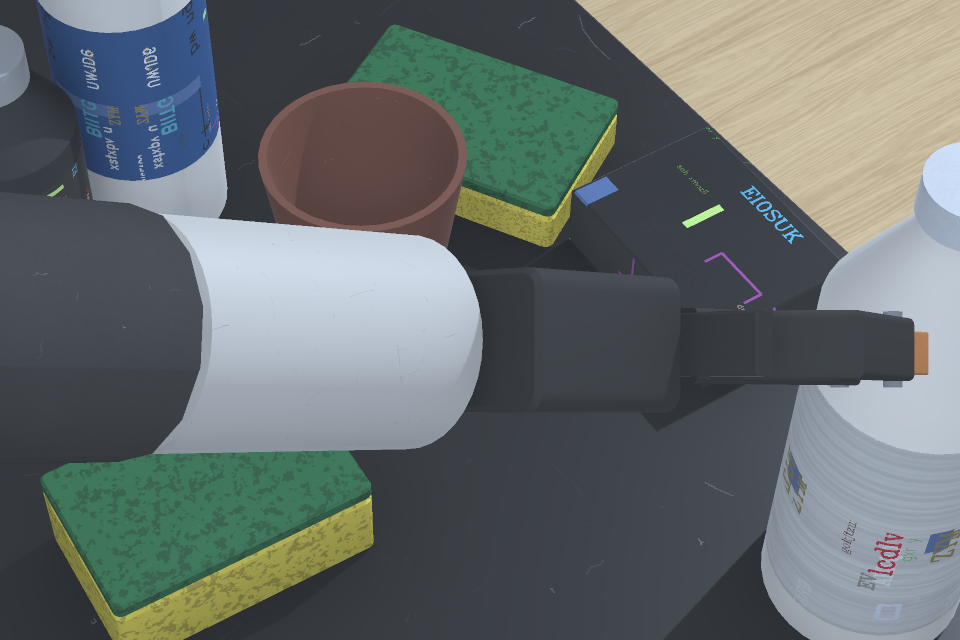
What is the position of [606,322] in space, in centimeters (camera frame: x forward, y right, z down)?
(42.8, 2.7, 0.1)

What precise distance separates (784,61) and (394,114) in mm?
1119

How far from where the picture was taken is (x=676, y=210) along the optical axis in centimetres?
77.6

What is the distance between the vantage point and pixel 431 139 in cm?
75.0

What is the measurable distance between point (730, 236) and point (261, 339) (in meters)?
0.41

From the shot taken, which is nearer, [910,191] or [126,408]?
[126,408]

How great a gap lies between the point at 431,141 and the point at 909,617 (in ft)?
0.80

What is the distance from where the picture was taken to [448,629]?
69.0cm

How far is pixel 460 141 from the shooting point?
0.73m

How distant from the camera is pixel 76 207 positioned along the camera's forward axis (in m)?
0.36

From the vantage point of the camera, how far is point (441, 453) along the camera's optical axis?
737 millimetres

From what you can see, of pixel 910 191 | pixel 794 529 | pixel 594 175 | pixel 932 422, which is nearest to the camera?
pixel 932 422

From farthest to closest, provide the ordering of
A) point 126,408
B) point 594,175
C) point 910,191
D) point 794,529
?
point 910,191
point 594,175
point 794,529
point 126,408

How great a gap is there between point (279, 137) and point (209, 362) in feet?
1.23

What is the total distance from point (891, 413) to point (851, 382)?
0.10 metres

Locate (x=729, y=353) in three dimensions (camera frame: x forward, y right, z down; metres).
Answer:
(0.438, 0.054, 0.007)

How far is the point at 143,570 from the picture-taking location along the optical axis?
66.0cm

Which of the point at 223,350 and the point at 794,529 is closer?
the point at 223,350

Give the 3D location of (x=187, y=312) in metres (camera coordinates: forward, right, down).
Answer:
(0.365, -0.053, -0.001)

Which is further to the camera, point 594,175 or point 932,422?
point 594,175

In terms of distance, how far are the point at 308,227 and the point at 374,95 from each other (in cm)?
34.6

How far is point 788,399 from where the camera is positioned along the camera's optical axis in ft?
2.48

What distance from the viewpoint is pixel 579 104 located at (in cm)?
81.7
